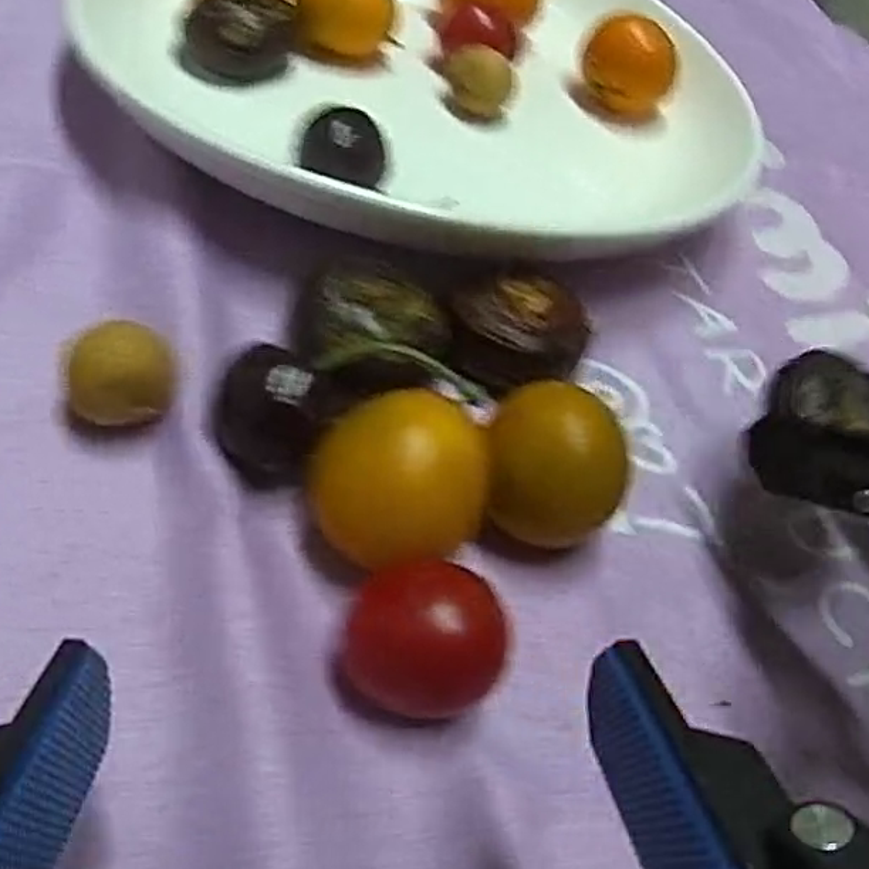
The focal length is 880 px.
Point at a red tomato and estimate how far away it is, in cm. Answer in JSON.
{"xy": [425, 636], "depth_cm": 15.2}
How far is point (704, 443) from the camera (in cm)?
22.7
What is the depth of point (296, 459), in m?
0.18
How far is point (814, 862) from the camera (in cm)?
6.6
